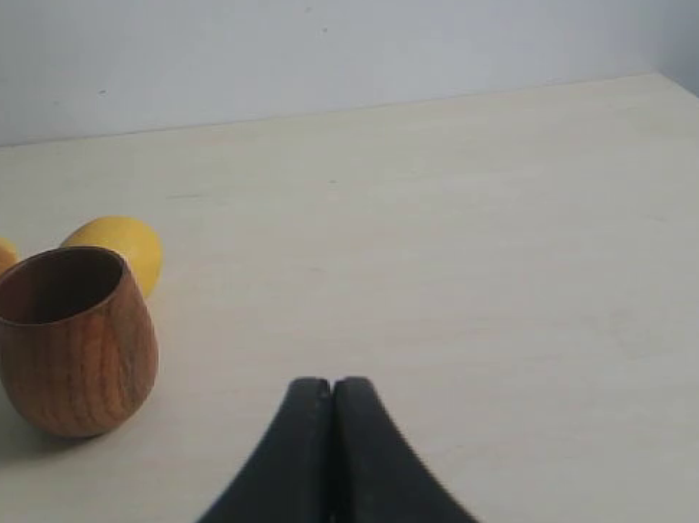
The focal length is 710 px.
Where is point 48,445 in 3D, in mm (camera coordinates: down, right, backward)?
(92, -151, -357)

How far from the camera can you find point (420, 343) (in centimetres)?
40.5

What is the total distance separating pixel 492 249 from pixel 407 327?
99 mm

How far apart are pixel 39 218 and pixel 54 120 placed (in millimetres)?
159

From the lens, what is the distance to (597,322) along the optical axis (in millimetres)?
413

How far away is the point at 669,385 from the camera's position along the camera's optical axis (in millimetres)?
371

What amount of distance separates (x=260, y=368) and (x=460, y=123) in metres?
0.352

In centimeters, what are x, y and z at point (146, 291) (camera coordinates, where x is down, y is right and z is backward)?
(1.9, -12.8, -44.4)

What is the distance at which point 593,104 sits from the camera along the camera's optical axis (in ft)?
2.178

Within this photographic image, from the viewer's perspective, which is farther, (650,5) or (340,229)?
(650,5)

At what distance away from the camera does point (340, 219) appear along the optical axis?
0.524 m

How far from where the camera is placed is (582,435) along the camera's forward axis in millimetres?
347

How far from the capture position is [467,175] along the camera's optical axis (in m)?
0.568

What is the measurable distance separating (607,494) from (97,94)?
0.557 meters

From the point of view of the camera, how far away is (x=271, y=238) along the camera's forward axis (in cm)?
50.9

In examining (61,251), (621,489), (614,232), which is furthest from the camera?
(614,232)

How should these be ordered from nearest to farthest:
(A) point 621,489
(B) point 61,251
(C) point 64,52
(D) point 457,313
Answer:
1. (A) point 621,489
2. (B) point 61,251
3. (D) point 457,313
4. (C) point 64,52

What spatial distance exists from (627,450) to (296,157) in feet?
1.225

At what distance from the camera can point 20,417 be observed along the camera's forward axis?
0.367 m

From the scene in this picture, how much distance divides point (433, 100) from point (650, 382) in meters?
0.402

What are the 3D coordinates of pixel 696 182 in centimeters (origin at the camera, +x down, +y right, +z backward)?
(-5.9, 25.6, -53.7)

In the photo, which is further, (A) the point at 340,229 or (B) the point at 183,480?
(A) the point at 340,229

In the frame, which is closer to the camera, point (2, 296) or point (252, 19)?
point (2, 296)
